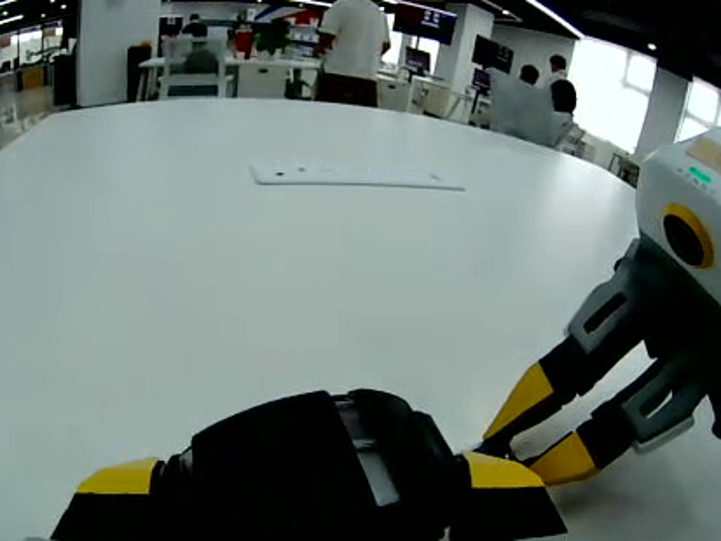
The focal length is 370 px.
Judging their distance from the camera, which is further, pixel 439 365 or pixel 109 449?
pixel 439 365

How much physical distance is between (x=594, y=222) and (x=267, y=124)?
563mm

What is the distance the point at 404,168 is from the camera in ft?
1.615

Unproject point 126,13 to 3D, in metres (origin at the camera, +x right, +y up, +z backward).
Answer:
(-2.823, 3.307, -3.106)

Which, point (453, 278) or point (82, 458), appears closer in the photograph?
point (82, 458)

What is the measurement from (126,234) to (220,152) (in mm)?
217

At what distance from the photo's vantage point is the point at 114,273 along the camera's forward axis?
0.719 feet

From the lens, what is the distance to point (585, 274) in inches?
13.64

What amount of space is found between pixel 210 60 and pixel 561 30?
5779 mm

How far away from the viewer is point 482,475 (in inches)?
3.37

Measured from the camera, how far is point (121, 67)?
3.481 meters

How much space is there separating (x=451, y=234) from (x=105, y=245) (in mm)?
310

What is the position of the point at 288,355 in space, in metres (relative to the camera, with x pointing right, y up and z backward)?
(-0.039, -0.046, -0.196)

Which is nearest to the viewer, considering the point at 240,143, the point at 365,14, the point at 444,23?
the point at 240,143

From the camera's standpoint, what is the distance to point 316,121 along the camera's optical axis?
64.6 centimetres

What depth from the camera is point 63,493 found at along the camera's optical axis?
0.324 feet

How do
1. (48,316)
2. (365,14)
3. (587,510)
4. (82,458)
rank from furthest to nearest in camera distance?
1. (365,14)
2. (48,316)
3. (587,510)
4. (82,458)

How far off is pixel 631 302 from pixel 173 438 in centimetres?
23.0

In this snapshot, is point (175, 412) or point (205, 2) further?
point (205, 2)

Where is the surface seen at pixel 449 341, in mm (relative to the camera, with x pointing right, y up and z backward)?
(57, -45, -228)

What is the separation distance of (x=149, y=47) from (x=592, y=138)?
609.7 cm

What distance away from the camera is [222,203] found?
325mm

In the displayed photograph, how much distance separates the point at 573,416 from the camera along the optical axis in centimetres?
19.0
